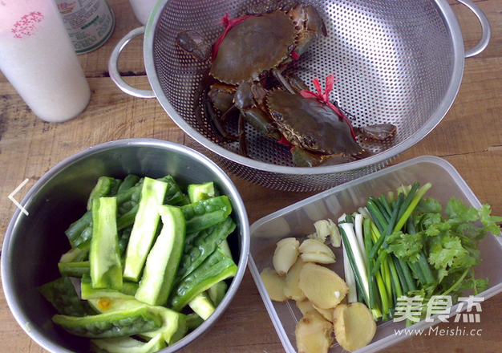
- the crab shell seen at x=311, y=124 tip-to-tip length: 0.098 m.
